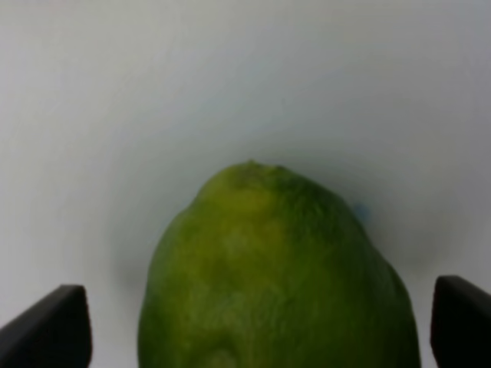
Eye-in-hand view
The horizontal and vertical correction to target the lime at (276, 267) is 0.0 in to the right and 1.1 in up.
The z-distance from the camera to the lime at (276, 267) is 3.4 in.
